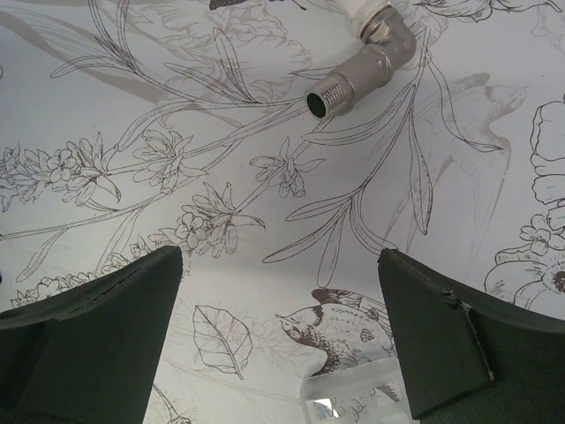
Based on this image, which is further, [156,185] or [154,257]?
[156,185]

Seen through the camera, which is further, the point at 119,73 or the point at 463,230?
the point at 119,73

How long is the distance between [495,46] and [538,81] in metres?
0.03

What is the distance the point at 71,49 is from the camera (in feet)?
0.80

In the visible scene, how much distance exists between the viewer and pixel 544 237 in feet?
0.66

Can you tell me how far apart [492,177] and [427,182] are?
0.04 metres

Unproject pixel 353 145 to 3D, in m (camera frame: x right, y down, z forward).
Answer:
(0.043, -0.043, 0.218)

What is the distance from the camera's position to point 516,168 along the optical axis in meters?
0.21

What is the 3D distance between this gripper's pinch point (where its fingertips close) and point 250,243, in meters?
0.07

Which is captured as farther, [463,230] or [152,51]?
[152,51]

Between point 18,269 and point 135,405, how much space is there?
6.99 inches

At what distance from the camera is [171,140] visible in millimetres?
228

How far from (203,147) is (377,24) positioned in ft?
0.42

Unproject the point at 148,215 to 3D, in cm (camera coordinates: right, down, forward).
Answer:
(-8.8, 0.1, 22.2)

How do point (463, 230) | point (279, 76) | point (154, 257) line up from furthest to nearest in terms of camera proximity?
1. point (279, 76)
2. point (463, 230)
3. point (154, 257)

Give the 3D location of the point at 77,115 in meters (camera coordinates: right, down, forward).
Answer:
(-0.143, -0.068, 0.236)

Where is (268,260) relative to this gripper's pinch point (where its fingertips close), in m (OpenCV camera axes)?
(-0.004, 0.010, 0.064)

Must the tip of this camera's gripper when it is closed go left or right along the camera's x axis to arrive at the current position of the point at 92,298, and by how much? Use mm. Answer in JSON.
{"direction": "left", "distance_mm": 43}

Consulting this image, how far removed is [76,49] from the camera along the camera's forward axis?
0.795ft

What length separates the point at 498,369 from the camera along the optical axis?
0.224 ft

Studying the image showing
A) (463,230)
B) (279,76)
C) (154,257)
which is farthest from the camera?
(279,76)

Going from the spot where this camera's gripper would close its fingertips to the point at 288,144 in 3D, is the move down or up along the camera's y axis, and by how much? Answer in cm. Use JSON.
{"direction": "up", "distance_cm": 6.2}

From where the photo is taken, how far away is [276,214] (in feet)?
0.71

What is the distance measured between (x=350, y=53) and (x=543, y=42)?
0.12 m

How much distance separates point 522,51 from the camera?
21.8 cm

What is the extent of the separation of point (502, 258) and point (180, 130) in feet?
0.70

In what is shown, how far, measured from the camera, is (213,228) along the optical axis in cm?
21.8
